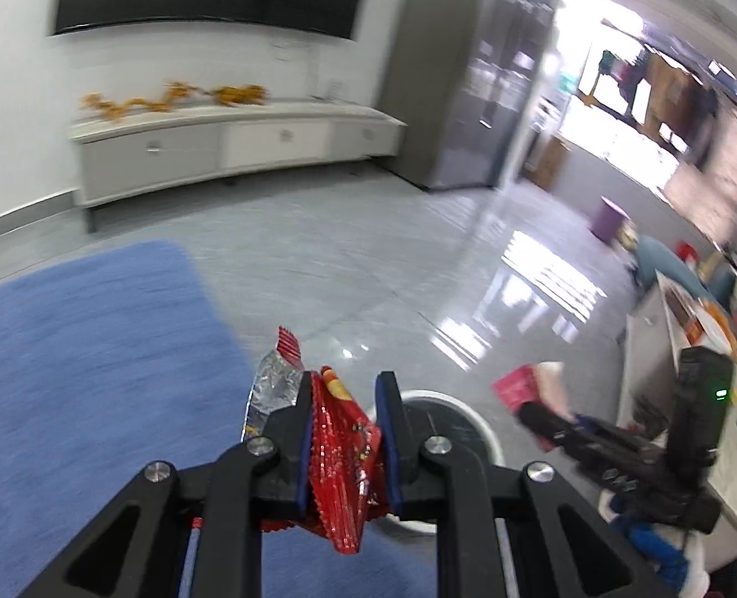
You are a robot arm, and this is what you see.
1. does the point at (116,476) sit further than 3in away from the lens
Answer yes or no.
Yes.
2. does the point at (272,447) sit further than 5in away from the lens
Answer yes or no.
No.
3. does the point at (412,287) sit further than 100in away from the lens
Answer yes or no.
No.
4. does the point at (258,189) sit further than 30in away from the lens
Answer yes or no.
Yes.
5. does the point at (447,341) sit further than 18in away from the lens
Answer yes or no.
Yes.
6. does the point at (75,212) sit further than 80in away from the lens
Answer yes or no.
No.
